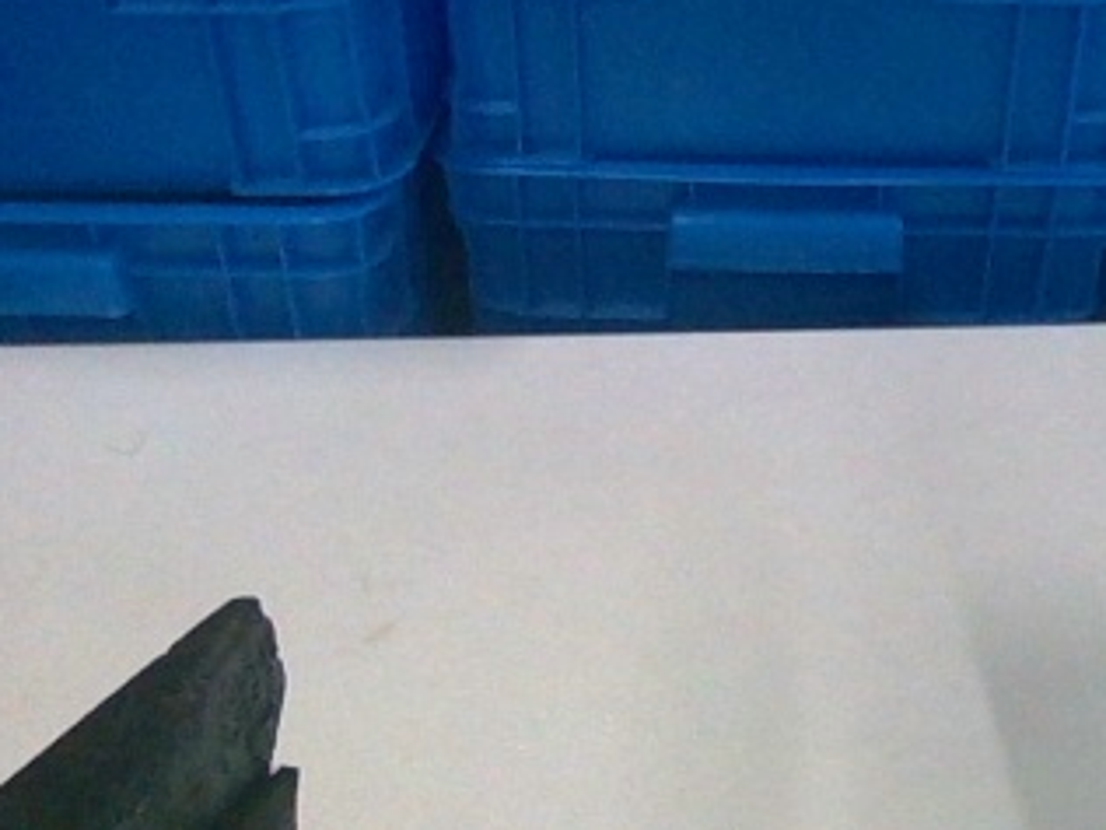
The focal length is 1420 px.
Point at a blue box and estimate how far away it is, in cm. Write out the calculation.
Location: (694, 246)
Edge pixels: (466, 243), (1103, 250)
Apparent size = sqrt((1103 - 466)^2 + (250 - 243)^2) = 637 px
Real size: about 29.1 cm
Depth = focal length * real size / apparent size = 1420 * 29.1 / 637 = 64.9 cm
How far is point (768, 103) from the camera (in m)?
0.610
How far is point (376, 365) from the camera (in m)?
0.577
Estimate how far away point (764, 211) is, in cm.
63.0
